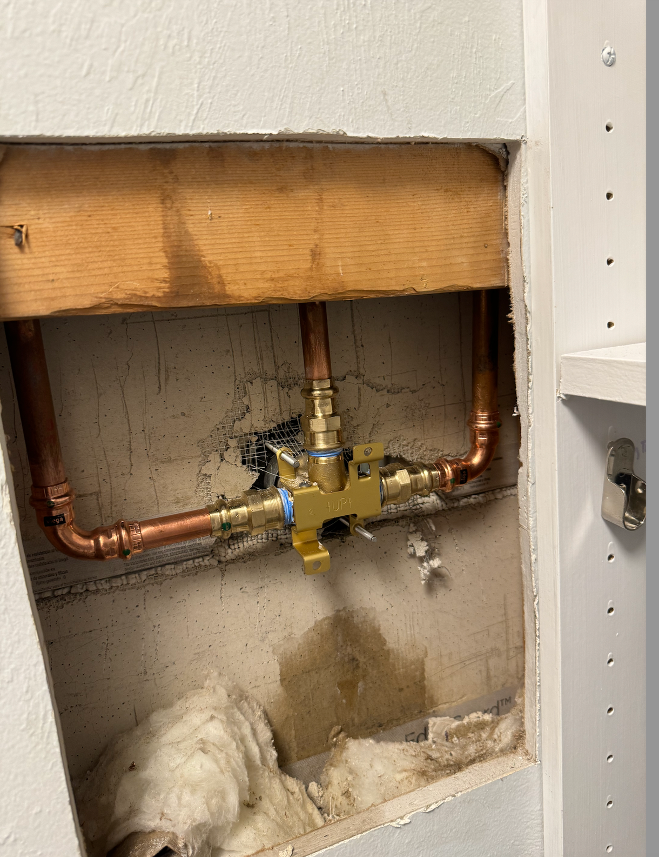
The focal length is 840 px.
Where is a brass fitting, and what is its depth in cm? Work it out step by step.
Pixel: (247, 512)
Endpoints: (210, 520), (283, 505)
Size in pixels = sqrt((283 - 210)**2 + (520 - 505)**2) = 75 px
Actual size ~ 4.3 cm
Depth = focal length * actual size / size in pixels = 840 * 4.3 / 75 = 48.2 cm
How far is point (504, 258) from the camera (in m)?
0.452
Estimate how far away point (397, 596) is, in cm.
59.6
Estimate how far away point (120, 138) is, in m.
0.364
